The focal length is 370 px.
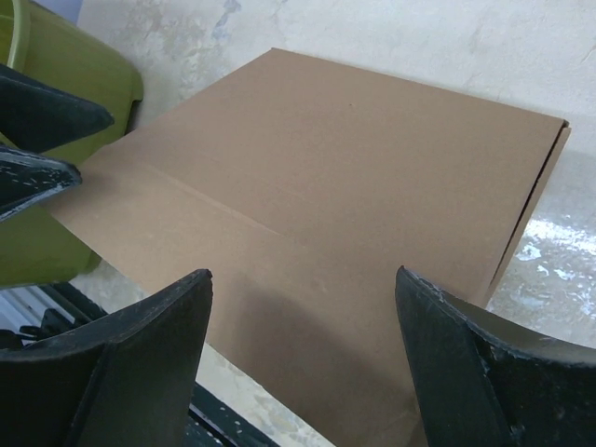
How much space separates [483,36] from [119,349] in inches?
14.40

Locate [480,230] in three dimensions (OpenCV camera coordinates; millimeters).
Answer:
(86, 1, 179)

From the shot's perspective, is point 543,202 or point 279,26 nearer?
point 543,202

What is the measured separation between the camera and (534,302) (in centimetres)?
28.7

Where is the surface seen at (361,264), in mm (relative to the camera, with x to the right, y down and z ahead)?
(26, 16, 170)

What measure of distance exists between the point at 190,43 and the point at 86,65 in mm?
133

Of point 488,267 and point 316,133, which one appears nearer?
point 488,267

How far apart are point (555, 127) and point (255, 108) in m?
0.205

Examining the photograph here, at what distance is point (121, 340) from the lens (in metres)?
0.075

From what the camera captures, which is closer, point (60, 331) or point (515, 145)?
point (515, 145)

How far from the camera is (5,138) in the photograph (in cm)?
25.1

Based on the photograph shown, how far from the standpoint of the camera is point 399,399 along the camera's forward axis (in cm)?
12.9

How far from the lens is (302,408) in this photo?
0.133 m

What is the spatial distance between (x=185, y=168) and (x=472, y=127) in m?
0.189

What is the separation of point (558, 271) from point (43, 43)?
551 millimetres

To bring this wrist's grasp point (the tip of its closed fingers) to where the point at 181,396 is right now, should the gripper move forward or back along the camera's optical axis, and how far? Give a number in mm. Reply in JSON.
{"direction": "back", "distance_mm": 39}

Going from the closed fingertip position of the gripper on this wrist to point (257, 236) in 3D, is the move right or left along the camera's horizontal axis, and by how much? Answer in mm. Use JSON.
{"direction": "left", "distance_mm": 23}

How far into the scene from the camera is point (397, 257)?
17.1 cm

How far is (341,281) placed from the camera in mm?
165

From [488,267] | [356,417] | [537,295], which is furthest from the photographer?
[537,295]

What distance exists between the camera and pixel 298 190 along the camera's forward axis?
0.210 metres

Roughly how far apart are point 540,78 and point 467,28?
0.079 metres

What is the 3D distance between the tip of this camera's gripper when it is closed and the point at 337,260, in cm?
2.9

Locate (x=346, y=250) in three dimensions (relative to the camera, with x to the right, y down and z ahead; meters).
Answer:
(0.020, 0.010, 0.177)

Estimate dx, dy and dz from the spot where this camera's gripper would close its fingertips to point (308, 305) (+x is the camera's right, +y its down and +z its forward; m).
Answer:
(0.003, 0.015, 0.009)

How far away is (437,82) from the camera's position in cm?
33.3

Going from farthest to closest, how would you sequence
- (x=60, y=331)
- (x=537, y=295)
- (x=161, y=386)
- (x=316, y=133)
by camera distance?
(x=60, y=331), (x=537, y=295), (x=316, y=133), (x=161, y=386)
